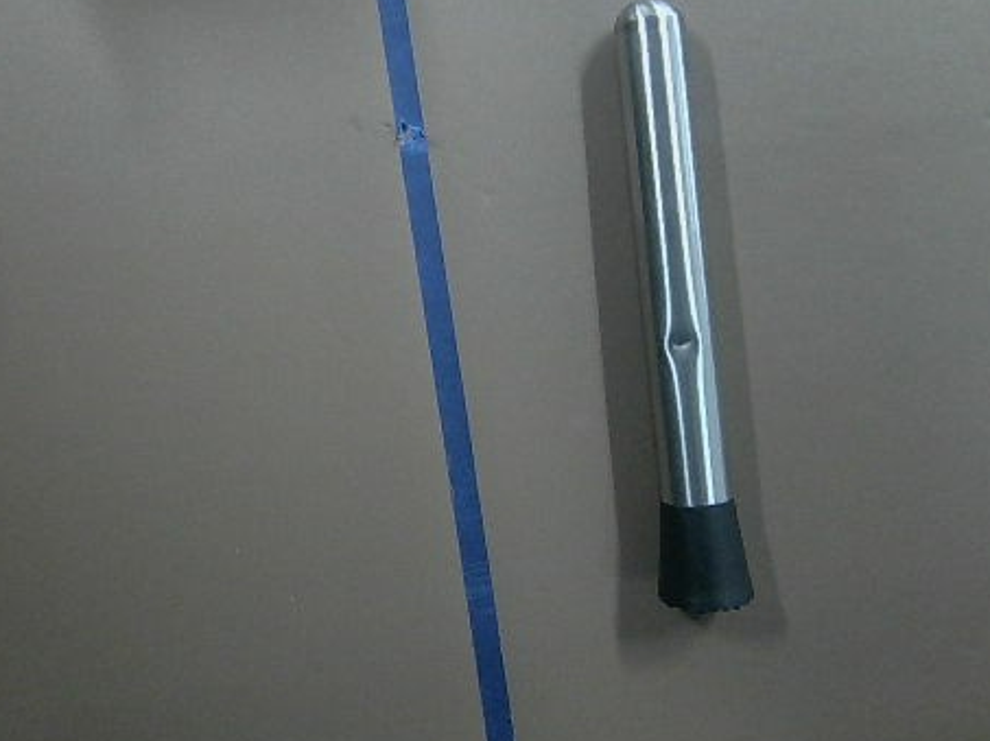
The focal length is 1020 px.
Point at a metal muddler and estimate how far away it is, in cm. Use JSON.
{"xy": [702, 545], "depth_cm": 34.3}
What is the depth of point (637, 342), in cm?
36.4
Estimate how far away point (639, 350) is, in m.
0.36
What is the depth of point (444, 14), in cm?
36.1
